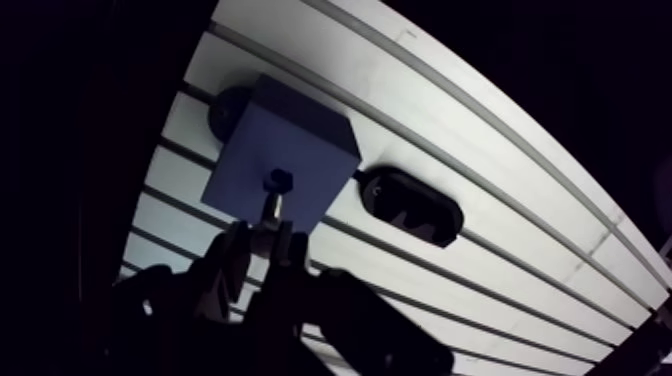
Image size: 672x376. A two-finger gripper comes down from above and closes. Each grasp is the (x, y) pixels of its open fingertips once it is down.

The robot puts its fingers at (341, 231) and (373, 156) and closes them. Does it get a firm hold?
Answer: No

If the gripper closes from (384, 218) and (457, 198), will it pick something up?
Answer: No

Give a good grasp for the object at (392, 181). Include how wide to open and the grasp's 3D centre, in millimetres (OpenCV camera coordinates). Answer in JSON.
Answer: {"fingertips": [[405, 240], [433, 169]], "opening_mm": 73, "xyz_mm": [74, 8, 320]}

